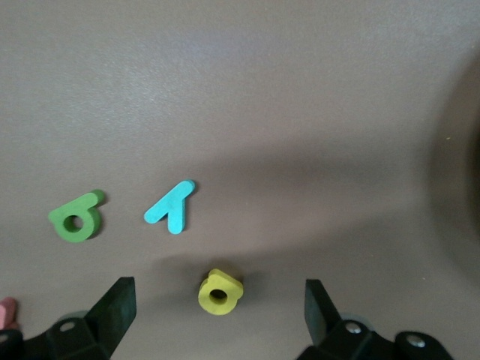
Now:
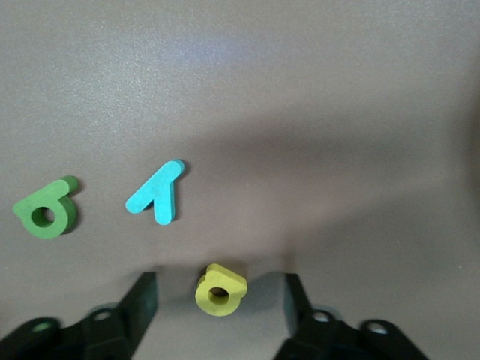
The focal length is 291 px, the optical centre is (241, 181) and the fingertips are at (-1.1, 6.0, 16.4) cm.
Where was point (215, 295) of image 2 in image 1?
[215, 296]
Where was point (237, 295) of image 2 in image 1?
[234, 297]
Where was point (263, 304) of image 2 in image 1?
[256, 306]
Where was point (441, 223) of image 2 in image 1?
[407, 240]
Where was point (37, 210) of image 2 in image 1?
[68, 217]
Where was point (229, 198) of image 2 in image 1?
[231, 213]
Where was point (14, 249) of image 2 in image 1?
[44, 250]
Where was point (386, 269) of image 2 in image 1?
[362, 278]
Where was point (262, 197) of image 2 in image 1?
[258, 213]
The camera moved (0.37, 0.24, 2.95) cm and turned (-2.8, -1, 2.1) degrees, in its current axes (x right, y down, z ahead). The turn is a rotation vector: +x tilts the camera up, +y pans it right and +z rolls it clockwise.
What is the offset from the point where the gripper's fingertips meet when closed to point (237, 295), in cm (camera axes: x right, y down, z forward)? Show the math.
Same point in image 1: (234, 297)
Lens distortion: small
Corrected for the turn = (234, 297) rotated by (2.8, 1, -2.1) degrees = (243, 281)
Shift in y = 281 - 295 = -14 px
Pixels from centre = 281 - 181 = 100 px
Depth = (focal length × move down - pixels from centre × move ahead) / shift = (291 × 0.24 - 100 × 2.95) / (-14) = (69.84 - 295) / (-14) = -225.16 / (-14) = 16.1 cm
Right of the camera = (x - centre x) × depth / focal length = (237 - 241) × 16.1 / 291 = -0.2 cm
Down from the camera = (y - centre y) × depth / focal length = (295 - 181) × 16.1 / 291 = 6.3 cm
From the fingertips = (right, down, depth) - fingertips = (-0.2, 6.3, 16.1) - (-1.1, 6.0, 16.4) = (0.9, 0.3, -0.3) cm
Would closing now pinch that exact spot? yes
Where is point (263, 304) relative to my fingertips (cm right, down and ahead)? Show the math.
Same point in image 1: (256, 306)
Lens distortion: small
Corrected for the turn = (256, 306) rotated by (2.8, 1, -2.1) degrees = (265, 289)
Shift in y = 289 - 304 = -15 px
Pixels from centre = 289 - 181 = 108 px
Depth = (focal length × move down - pixels from centre × move ahead) / shift = (291 × 0.24 - 108 × 2.95) / (-15) = (69.84 - 318.6) / (-15) = -248.76 / (-15) = 16.6 cm
Right of the camera = (x - centre x) × depth / focal length = (263 - 241) × 16.6 / 291 = 1.3 cm
Down from the camera = (y - centre y) × depth / focal length = (304 - 181) × 16.6 / 291 = 7.0 cm
From the fingertips = (right, down, depth) - fingertips = (1.3, 7.0, 16.6) - (-1.1, 6.0, 16.4) = (2.4, 1.0, 0.2) cm
Would closing now pinch that exact spot? maybe
